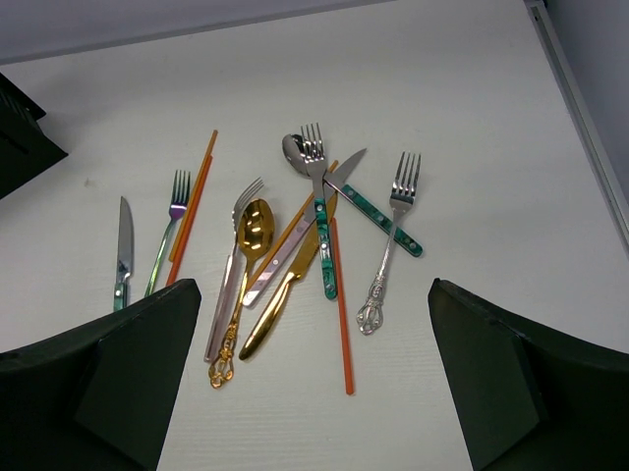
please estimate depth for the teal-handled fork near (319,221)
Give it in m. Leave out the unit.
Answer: 0.429
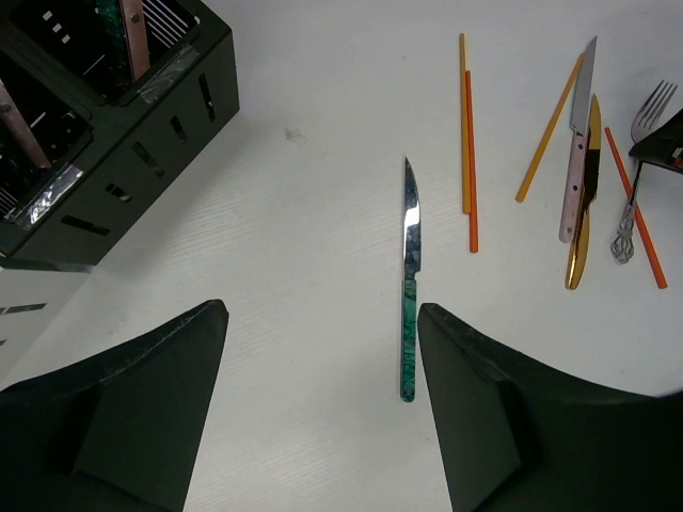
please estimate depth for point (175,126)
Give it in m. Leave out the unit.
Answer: 0.295
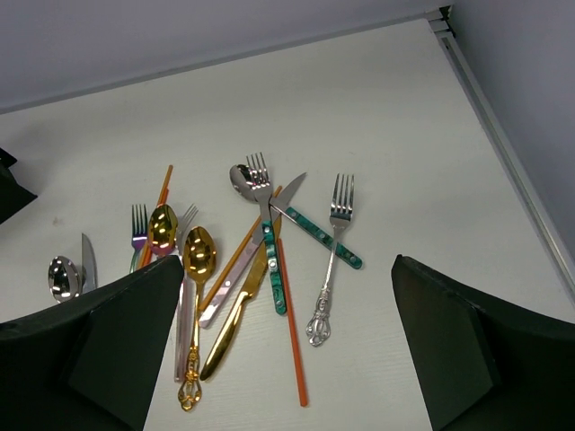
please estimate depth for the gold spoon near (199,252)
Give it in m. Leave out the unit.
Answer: 0.422
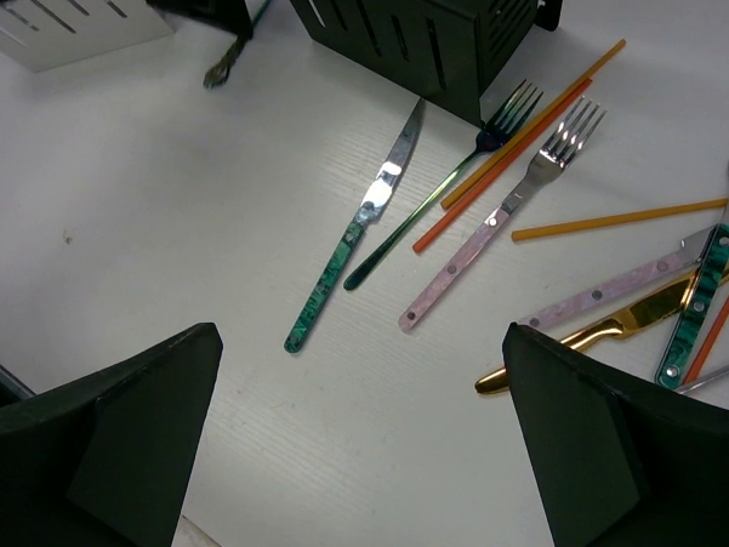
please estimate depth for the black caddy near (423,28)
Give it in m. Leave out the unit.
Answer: 0.298
